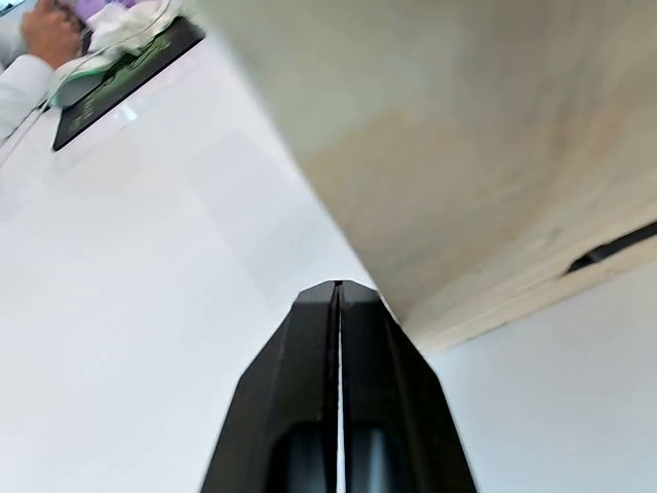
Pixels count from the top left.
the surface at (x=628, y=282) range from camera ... 9.2 centimeters
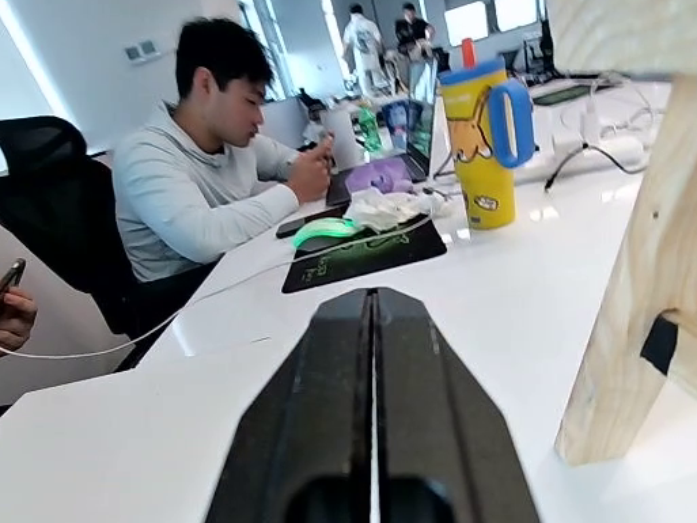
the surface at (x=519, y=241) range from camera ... 52.7 centimeters
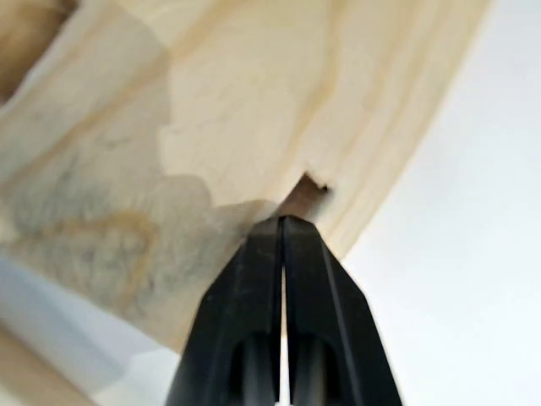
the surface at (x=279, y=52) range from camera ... 9.1 centimeters
